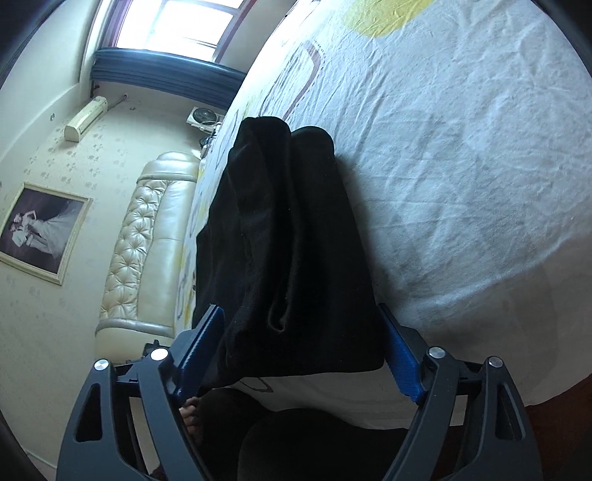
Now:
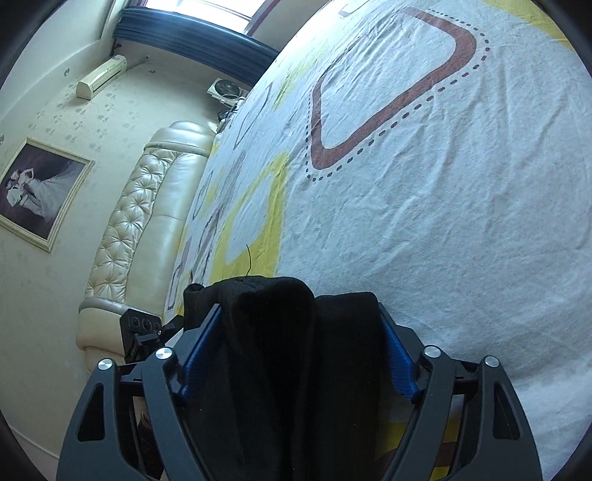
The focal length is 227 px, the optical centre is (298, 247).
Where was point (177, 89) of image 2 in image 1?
[158, 123]
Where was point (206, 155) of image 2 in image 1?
[194, 180]
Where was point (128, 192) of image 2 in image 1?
[128, 222]
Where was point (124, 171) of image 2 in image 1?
[121, 204]
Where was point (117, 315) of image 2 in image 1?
[132, 331]
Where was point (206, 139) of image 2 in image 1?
[192, 166]
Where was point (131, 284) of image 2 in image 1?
[141, 302]
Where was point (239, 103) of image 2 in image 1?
[217, 128]
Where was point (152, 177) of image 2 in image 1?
[148, 206]
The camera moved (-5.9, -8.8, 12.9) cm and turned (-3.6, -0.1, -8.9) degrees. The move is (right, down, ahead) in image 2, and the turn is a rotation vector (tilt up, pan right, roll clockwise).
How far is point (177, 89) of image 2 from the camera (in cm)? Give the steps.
In image 1: (158, 123)
Lens distortion: too large to triangulate
Estimated depth ≈ 181.3 cm
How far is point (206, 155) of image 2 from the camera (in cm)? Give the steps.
In image 1: (194, 180)
Lens distortion: too large to triangulate
Estimated depth ≈ 146.3 cm
